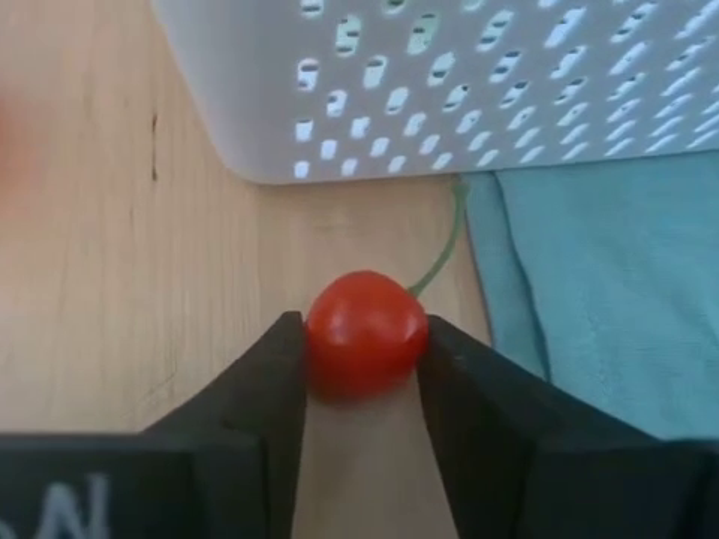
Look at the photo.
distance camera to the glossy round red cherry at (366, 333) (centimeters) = 9
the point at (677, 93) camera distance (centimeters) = 10
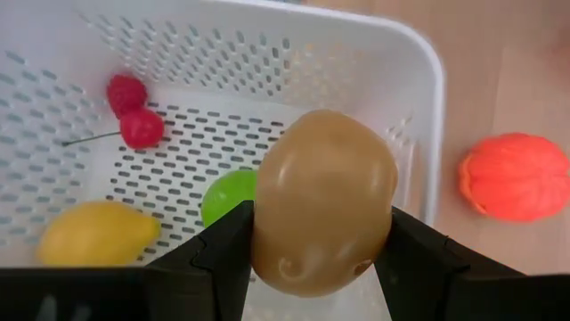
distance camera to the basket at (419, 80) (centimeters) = 12
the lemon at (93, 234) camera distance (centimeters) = 14
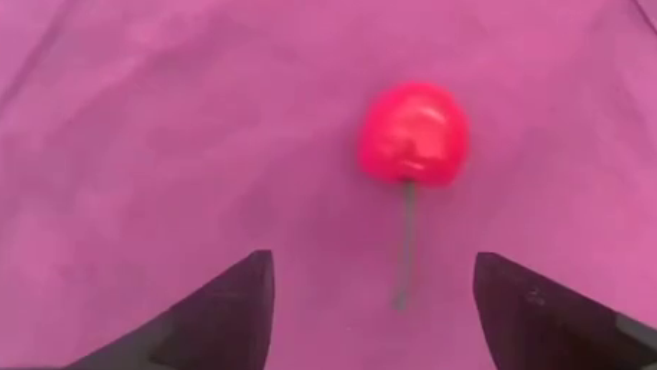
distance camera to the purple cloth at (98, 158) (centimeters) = 11
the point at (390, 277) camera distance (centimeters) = 12
